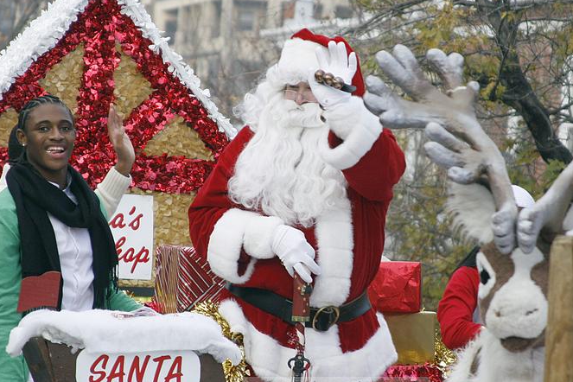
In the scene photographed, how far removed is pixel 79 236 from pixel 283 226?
84 cm

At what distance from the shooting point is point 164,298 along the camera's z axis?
432 inches

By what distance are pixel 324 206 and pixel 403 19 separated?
10138 millimetres

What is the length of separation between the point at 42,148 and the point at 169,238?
440 centimetres

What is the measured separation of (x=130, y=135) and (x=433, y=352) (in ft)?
9.85

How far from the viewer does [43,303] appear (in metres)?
8.01

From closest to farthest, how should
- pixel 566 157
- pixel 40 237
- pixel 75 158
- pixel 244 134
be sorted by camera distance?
pixel 40 237 < pixel 244 134 < pixel 75 158 < pixel 566 157

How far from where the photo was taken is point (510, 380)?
6.62 m

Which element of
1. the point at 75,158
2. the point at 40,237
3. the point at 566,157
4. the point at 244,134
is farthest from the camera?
the point at 566,157

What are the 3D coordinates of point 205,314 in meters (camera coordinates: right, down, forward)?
(-0.34, 0.51, 9.52)

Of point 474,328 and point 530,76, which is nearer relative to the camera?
point 474,328

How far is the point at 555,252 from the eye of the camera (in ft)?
19.1

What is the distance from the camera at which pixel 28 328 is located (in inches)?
290

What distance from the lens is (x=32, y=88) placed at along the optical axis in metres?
12.5

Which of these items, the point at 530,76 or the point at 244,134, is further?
the point at 530,76

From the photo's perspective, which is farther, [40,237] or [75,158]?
[75,158]

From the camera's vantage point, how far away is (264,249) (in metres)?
9.15

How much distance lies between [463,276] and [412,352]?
0.82 metres

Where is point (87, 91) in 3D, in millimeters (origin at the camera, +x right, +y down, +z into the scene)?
(-1114, -559, 12815)

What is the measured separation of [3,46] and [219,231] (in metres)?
30.9

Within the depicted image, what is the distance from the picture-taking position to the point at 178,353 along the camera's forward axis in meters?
7.46

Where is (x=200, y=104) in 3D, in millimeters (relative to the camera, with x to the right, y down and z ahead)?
(-502, -505, 13279)

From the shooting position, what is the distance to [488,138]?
6.95 m
